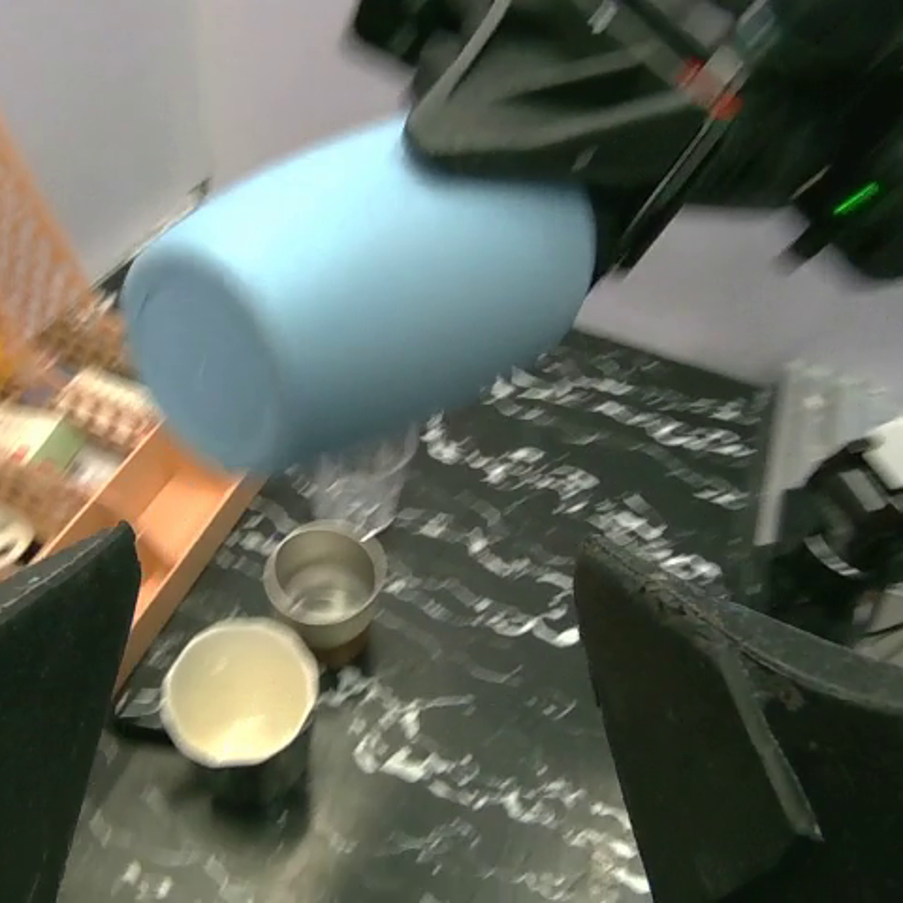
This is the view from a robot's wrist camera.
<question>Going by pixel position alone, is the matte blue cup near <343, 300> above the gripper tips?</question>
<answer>Yes.</answer>
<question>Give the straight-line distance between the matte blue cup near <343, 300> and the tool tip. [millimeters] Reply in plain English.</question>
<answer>Measured from the fingertips, the matte blue cup near <343, 300> is 49 millimeters away.</answer>
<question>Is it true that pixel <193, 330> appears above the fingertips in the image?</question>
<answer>Yes.</answer>
